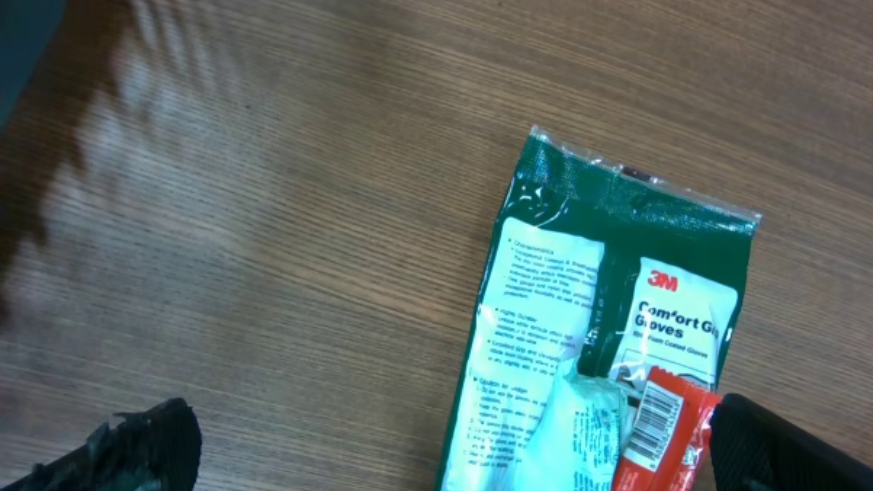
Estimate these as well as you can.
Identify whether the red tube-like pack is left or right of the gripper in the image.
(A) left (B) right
(B)

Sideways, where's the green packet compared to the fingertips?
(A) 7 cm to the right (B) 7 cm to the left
(A)

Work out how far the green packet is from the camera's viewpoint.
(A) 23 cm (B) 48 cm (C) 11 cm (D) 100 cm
(A)

